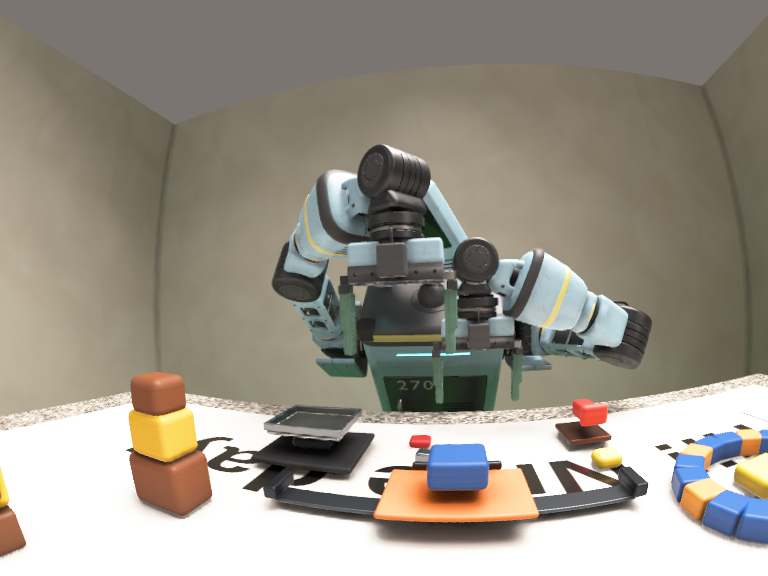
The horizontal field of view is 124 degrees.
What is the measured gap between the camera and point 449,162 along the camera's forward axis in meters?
1.933

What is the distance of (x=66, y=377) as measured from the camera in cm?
143.6

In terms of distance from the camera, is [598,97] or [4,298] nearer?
[4,298]

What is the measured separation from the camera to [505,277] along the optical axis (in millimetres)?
508

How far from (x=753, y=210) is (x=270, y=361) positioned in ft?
10.807

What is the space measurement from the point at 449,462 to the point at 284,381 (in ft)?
6.381

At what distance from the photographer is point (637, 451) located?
33.3 centimetres

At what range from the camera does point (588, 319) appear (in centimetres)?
48.2

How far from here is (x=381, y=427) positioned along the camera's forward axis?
553mm

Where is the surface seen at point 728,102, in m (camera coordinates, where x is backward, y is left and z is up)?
(-1.364, -2.354, 1.268)

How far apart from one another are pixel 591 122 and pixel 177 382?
2.375m

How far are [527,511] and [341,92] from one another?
2411 mm

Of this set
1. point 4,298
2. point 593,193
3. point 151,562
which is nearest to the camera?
point 151,562

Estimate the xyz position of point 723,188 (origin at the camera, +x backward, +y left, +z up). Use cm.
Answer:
(-155.9, -229.8, 67.4)

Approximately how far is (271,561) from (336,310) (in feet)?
2.146

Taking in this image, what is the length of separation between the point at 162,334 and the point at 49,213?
3.971 ft

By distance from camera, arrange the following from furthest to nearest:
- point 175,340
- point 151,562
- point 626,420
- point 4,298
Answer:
1. point 175,340
2. point 4,298
3. point 626,420
4. point 151,562

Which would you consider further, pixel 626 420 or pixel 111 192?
pixel 111 192

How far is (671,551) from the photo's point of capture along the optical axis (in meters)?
0.148

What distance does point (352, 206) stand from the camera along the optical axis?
444mm

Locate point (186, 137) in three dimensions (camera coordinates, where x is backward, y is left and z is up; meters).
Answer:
(-2.338, 1.558, 1.187)

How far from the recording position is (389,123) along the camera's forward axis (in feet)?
6.621

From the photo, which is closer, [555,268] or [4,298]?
[555,268]
